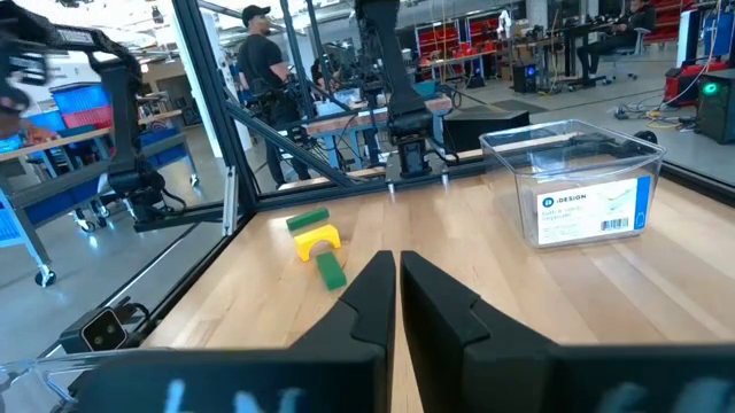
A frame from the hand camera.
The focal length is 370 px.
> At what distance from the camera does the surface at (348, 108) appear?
Around 2.055m.
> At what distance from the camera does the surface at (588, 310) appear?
Around 0.327m.
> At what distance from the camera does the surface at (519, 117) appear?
Around 2.421m.
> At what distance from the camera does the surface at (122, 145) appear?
Around 0.761m.
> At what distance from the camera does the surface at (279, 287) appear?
Around 0.475m.
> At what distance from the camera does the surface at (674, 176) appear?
Around 0.528m.
